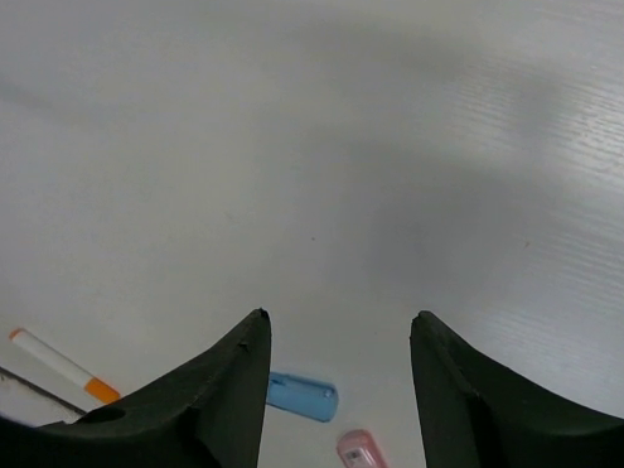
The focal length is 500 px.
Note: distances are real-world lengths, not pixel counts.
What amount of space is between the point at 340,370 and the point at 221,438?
0.271 metres

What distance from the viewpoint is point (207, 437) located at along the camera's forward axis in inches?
3.15

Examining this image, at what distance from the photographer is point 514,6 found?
0.848 ft

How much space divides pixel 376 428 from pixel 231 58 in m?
0.273

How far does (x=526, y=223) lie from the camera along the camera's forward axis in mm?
279

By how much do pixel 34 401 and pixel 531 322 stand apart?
46.0 centimetres

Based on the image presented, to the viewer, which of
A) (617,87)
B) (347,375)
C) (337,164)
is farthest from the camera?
(347,375)

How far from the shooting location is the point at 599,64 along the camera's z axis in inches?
9.75

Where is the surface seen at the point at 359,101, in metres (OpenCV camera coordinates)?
(0.029, -0.081, 0.303)

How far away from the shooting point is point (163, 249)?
0.390 meters

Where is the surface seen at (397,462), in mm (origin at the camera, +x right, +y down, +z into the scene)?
(62, 164, 348)

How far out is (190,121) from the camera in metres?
0.354

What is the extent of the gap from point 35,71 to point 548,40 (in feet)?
1.211

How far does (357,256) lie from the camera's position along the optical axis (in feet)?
1.069

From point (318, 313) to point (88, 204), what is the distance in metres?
0.209

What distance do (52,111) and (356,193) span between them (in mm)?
256

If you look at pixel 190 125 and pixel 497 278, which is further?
pixel 190 125

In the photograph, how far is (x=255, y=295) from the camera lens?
1.197 ft

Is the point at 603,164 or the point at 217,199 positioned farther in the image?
the point at 217,199

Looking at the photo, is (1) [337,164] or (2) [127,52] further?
(2) [127,52]

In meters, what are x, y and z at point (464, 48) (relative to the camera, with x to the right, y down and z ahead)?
(0.085, -0.103, 0.273)

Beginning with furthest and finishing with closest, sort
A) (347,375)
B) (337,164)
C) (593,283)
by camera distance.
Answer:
(347,375) > (337,164) > (593,283)

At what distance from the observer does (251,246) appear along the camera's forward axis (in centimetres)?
35.7
